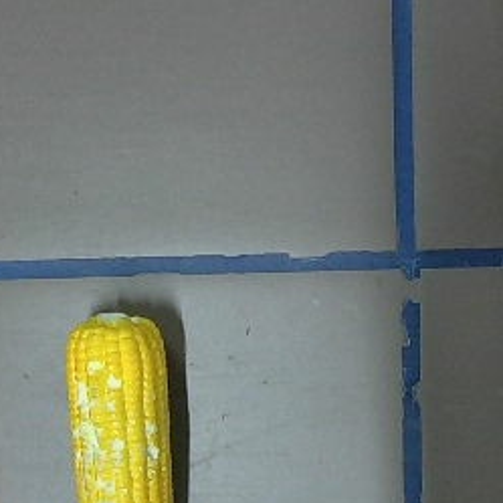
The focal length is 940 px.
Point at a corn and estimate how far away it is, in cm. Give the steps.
Location: (114, 348)
Edge pixels: (76, 486), (171, 480)
Apparent span = √((171 − 76)² + (486 − 480)²) = 95 px
Physical span ≈ 4.7 cm
Distance from the camera = focal length × physical span ÷ apparent span = 940 × 4.7 ÷ 95 = 46.5 cm
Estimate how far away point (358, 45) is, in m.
0.470
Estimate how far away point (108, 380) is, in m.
0.452
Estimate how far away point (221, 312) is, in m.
0.493
